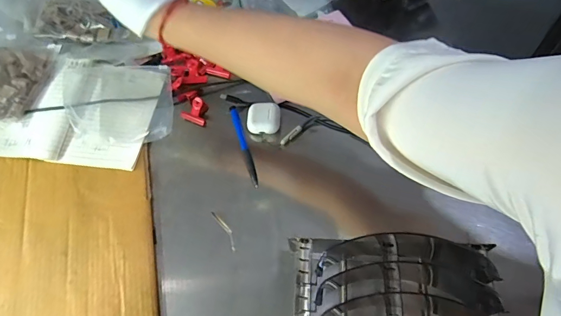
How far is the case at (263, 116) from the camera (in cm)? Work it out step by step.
Edge pixels: (246, 118), (280, 118)
Physical span across the line of sight ≈ 4.7 cm
Span in pixels = 280 − 246 = 34 px
Focal length ≈ 380 px
Depth = focal length × physical span ÷ span in pixels = 380 × 4.7 ÷ 34 = 52.5 cm
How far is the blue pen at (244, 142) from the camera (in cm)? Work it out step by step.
Edge pixels: (232, 106), (256, 187)
Physical span across the line of sight ≈ 11.6 cm
Span in pixels = √((256 − 232)² + (187 − 106)²) = 84 px
Depth = focal length × physical span ÷ span in pixels = 380 × 11.6 ÷ 84 = 52.5 cm
